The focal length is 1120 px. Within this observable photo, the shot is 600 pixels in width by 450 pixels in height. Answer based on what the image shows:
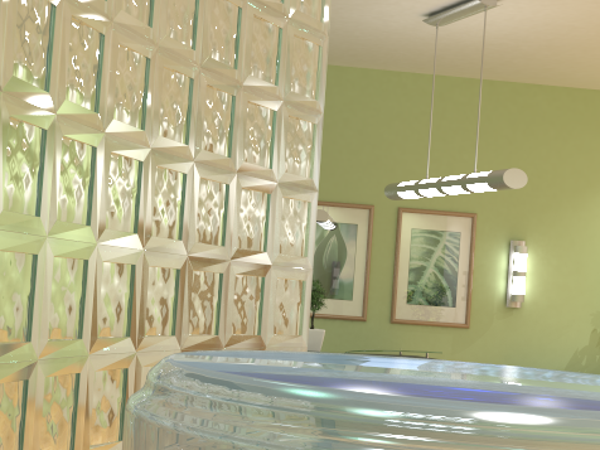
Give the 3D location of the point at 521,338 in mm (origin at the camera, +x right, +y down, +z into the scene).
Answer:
(1921, 991, 9820)

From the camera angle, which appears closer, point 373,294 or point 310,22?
point 310,22

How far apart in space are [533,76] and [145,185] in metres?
7.88

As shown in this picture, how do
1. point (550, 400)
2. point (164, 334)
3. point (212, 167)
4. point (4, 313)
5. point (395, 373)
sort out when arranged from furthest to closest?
point (212, 167) > point (164, 334) > point (4, 313) > point (395, 373) > point (550, 400)

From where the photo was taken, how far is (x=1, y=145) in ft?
5.32

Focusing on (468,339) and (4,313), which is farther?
(468,339)

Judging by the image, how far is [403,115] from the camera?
384 inches

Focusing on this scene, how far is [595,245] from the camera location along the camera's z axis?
32.7 feet

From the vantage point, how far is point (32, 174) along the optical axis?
174 cm

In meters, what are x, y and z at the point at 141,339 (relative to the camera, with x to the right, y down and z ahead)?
(-0.31, 0.23, 2.18)

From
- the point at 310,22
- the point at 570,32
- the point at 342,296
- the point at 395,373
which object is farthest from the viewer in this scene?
the point at 342,296

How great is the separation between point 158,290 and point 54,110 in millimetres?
558

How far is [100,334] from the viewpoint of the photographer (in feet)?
6.65

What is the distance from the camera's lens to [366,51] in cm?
904

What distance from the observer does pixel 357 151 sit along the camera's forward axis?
9663 mm

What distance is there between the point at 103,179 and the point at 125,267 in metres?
0.20

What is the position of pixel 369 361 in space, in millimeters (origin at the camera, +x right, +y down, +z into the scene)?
(37, 71, 587)

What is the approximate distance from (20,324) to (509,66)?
7.99 meters

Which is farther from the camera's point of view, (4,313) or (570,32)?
(570,32)

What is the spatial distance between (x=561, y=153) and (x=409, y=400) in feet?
32.3

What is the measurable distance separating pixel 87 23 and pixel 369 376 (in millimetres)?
1542

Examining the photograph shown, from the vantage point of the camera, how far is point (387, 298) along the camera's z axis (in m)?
9.64

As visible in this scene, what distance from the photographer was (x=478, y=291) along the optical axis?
978 centimetres
